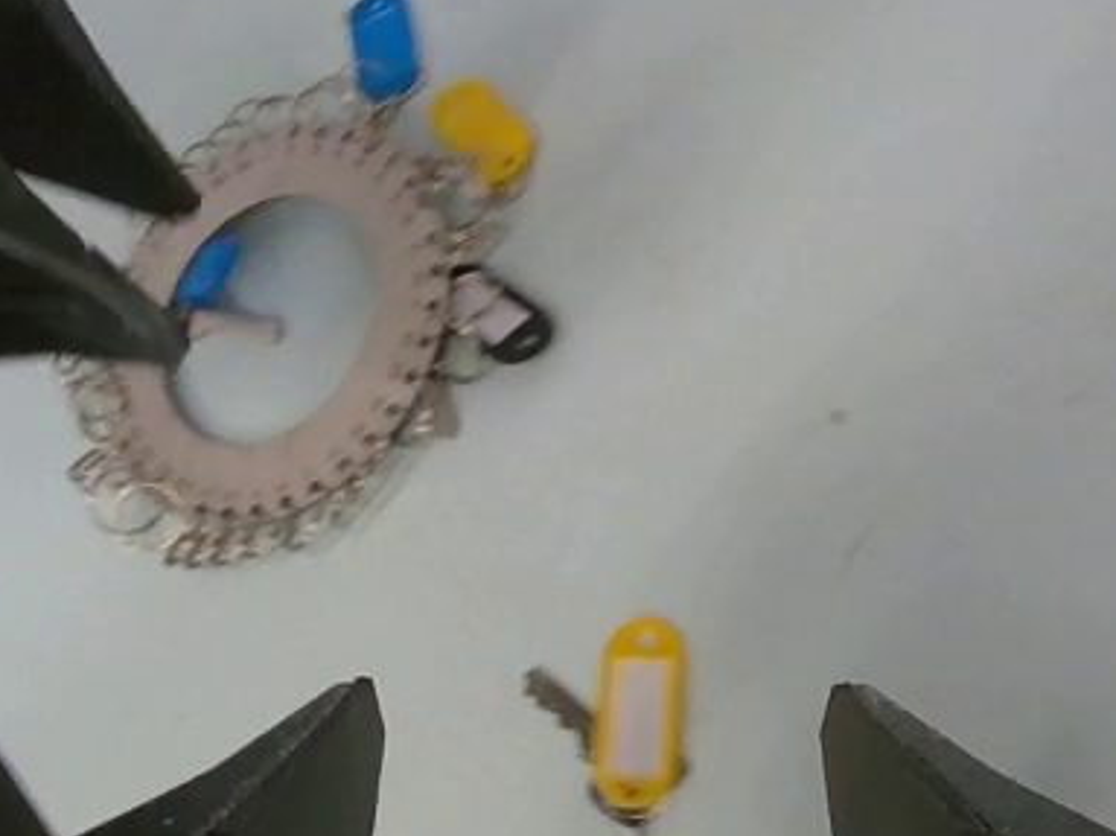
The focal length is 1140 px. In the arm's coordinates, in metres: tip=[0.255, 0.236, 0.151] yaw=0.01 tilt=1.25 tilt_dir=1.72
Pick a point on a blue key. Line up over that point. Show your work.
Blue key: pixel (386, 59)
Spot straight below the gripper: (834, 822)
Offset right in the image: about -0.128 m
Offset up in the image: about 0.258 m
Image right, in the arm's axes = (cos(yaw), sin(yaw)) = (cos(0.01), sin(0.01)) = (1.000, 0.010)
Image up, in the arm's axes = (-sin(yaw), cos(yaw)) = (-0.010, 1.000)
Move = offset right * image right + offset up * image up = -0.128 * (1.000, 0.010) + 0.258 * (-0.010, 1.000) = (-0.131, 0.257) m
New position = tip + move = (0.255, 0.236) + (-0.131, 0.257) = (0.124, 0.493) m
Length of the move = sqrt((-0.131)^2 + 0.257^2) = 0.288 m
Lined up to begin with (within 0.02 m)? 0.288 >= 0.02, so no
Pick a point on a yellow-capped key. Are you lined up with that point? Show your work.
Yellow-capped key: pixel (470, 117)
Spot straight below the gripper: (834, 822)
Offset right in the image: about -0.097 m
Offset up in the image: about 0.225 m
Image right, in the arm's axes = (cos(yaw), sin(yaw)) = (cos(0.01), sin(0.01)) = (1.000, 0.010)
Image up, in the arm's axes = (-sin(yaw), cos(yaw)) = (-0.010, 1.000)
Move = offset right * image right + offset up * image up = -0.097 * (1.000, 0.010) + 0.225 * (-0.010, 1.000) = (-0.099, 0.224) m
New position = tip + move = (0.255, 0.236) + (-0.099, 0.224) = (0.156, 0.460) m
Length of the move = sqrt((-0.099)^2 + 0.224^2) = 0.245 m
Lined up (within 0.02 m)? 0.245 >= 0.02, so no
